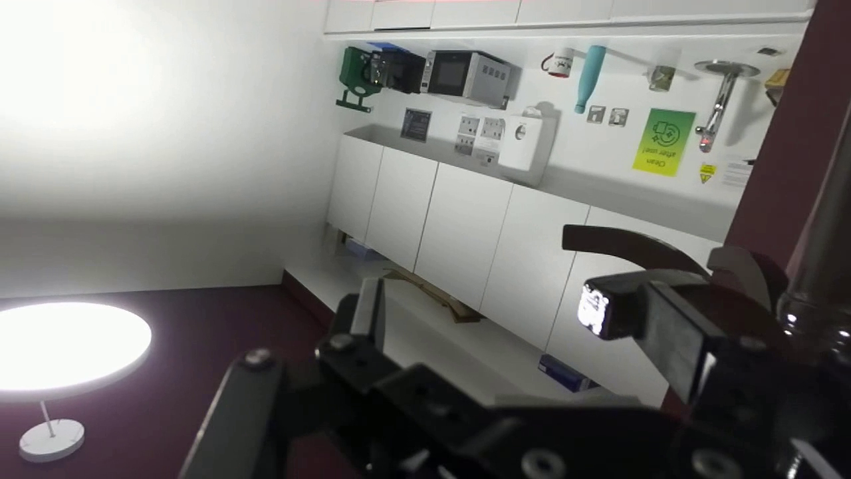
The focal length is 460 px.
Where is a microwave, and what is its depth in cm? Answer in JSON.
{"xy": [465, 75], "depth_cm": 250.9}
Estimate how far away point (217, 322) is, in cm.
288.7
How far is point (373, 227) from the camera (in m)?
3.232
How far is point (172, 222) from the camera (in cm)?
308.8
